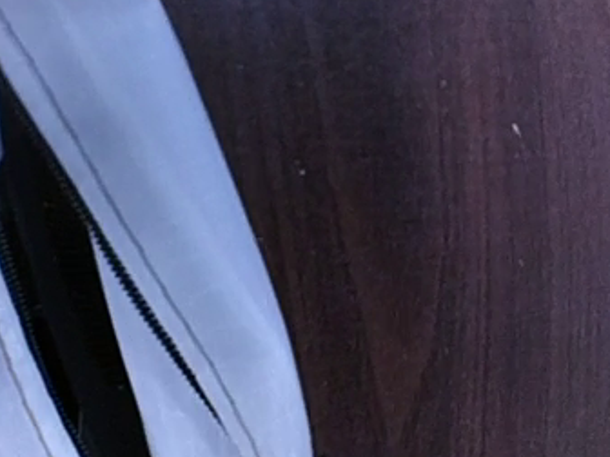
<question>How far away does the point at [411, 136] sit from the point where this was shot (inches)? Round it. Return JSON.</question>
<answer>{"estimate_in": 7}</answer>
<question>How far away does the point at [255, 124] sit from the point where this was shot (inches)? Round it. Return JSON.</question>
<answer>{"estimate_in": 7}</answer>
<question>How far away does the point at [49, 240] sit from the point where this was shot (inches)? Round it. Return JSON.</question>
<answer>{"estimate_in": 6}</answer>
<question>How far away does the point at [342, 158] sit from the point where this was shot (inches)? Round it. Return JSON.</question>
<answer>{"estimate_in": 7}</answer>
